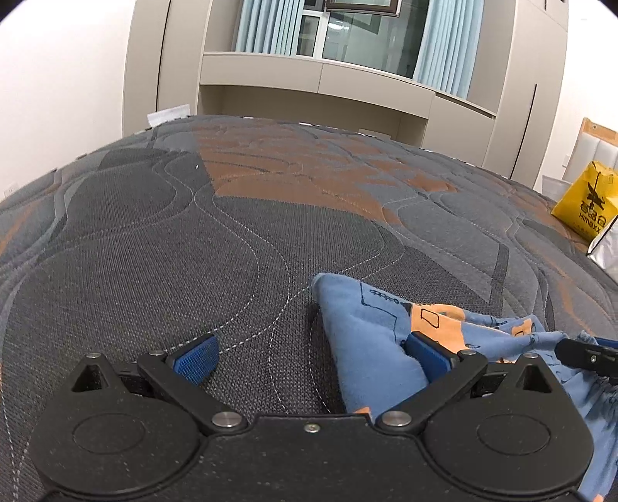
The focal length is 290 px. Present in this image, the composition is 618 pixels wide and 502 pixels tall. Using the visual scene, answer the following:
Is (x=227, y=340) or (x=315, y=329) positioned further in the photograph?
(x=315, y=329)

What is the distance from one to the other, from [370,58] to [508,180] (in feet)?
5.158

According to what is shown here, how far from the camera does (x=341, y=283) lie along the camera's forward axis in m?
0.159

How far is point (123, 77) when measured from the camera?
1.214 m

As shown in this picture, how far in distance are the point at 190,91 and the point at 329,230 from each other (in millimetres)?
1606

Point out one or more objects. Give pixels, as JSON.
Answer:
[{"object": "yellow shopping bag", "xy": [587, 200]}, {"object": "silver bag", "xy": [606, 247]}]

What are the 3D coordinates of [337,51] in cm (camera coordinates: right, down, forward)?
(19.1, -170.5, 181.9)

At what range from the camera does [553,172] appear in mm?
1447

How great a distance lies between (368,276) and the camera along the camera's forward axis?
25.1 cm

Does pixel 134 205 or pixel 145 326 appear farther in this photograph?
pixel 134 205

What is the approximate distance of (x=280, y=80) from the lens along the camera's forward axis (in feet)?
4.433

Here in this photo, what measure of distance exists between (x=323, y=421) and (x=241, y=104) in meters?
2.132

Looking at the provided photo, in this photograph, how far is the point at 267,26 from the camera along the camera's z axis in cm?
146.3

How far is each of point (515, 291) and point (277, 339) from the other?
277 millimetres

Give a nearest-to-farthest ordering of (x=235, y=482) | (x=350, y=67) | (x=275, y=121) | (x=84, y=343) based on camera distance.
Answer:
(x=235, y=482) < (x=84, y=343) < (x=275, y=121) < (x=350, y=67)

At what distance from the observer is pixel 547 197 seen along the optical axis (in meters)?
1.129

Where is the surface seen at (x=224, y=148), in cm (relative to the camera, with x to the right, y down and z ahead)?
(-18.7, -24.7, 54.8)

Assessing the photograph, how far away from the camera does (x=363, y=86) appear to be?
4.499 ft
